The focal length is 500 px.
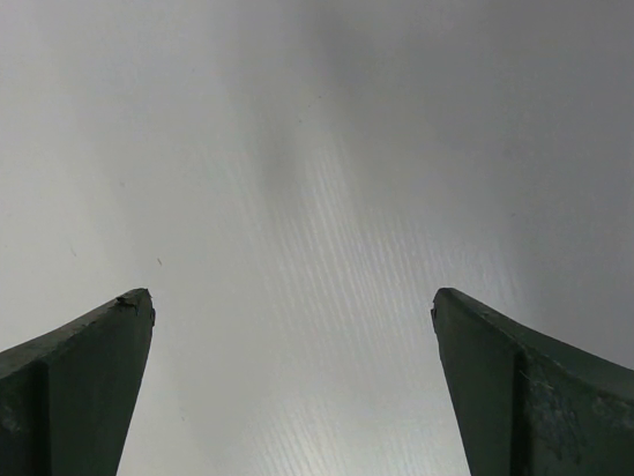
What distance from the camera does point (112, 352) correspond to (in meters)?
0.116

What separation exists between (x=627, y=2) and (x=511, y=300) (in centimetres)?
11.4

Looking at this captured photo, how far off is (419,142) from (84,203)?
7.44 inches

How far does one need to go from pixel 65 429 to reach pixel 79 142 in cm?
20.6

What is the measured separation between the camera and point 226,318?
26.9cm

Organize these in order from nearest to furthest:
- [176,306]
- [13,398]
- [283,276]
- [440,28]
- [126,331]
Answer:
[13,398]
[126,331]
[440,28]
[283,276]
[176,306]

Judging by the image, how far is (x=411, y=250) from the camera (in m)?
0.218

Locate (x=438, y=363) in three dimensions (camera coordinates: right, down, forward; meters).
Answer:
(0.056, 0.058, 0.234)

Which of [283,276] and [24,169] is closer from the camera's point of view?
[283,276]

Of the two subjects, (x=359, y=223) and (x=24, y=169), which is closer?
(x=359, y=223)

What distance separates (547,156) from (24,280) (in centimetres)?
31.4

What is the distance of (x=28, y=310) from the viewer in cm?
33.1

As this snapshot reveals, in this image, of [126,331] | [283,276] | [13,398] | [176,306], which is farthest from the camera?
[176,306]

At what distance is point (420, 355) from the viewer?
0.236 m

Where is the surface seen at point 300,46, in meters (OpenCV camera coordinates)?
(-0.007, -0.077, 0.201)

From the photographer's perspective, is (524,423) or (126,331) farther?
(126,331)

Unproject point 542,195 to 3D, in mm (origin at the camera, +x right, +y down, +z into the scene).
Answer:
(85, -16, 191)

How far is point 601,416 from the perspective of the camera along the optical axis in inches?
2.76

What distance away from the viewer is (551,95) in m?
0.178

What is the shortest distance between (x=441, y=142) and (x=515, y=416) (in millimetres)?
123

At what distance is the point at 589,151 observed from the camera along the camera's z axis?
0.180 m

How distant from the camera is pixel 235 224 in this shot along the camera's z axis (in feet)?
0.803

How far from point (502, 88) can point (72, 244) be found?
9.70 inches
